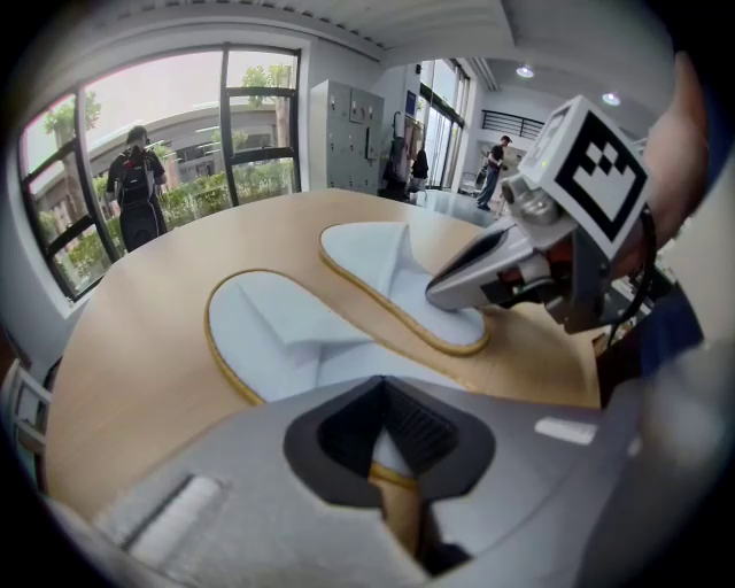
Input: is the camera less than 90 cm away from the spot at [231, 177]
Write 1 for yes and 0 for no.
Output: 0
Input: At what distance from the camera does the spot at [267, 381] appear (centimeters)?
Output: Estimated at 10.7 cm.
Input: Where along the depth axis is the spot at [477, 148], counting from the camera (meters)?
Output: The spot at [477, 148] sits about 4.573 m away.
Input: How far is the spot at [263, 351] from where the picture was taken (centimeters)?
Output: Estimated at 11.8 cm.
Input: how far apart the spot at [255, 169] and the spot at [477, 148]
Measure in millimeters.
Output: Looks like 6981 mm.
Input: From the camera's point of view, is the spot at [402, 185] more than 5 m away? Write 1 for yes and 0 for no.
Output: 0
